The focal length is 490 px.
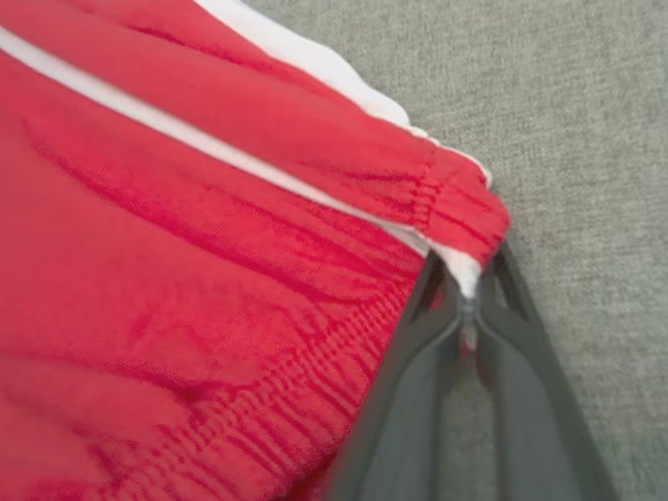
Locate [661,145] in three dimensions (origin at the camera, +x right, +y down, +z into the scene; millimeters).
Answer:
(67, -22, 89)

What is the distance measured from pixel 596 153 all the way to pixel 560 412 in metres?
0.061

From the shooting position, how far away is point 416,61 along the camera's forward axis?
12.4 centimetres

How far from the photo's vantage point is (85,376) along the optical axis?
135 millimetres

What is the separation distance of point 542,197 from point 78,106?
0.466ft

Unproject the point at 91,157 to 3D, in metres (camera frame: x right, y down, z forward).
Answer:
(-0.069, -0.027, 0.158)

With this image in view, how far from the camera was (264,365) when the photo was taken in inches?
4.52

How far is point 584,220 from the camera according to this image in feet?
0.306

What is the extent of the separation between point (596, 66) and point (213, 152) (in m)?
0.099

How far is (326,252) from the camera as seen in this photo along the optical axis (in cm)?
11.7

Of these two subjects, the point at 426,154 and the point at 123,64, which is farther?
the point at 123,64

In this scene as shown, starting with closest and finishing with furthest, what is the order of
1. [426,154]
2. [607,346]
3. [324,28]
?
[607,346] → [426,154] → [324,28]

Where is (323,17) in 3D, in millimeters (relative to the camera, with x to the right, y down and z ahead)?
(-4, -69, 144)

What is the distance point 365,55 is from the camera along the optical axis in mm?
133

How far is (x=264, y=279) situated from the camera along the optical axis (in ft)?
0.400

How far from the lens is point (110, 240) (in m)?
0.146

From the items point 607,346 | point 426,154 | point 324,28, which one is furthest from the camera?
point 324,28

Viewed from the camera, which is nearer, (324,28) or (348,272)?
(348,272)

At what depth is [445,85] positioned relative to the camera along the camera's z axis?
4.64 inches

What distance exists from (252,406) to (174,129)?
0.260ft

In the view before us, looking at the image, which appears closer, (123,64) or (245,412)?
(245,412)

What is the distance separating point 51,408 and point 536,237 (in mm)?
120
